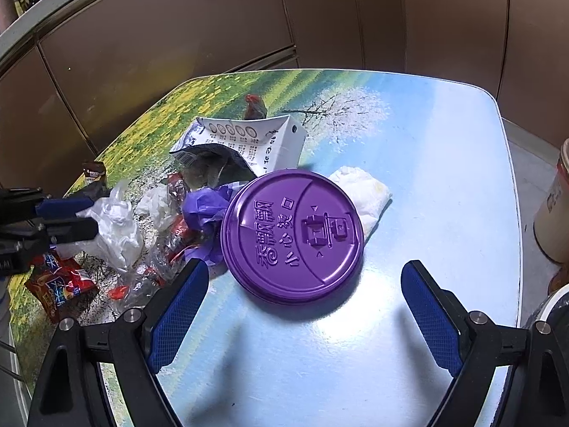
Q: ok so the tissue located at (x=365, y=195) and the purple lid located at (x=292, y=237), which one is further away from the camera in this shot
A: tissue
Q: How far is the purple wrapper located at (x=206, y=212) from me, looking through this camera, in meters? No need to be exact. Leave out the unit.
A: 0.15
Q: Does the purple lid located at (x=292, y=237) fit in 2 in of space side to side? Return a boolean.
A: False
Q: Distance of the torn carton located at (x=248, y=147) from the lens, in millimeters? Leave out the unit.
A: 205
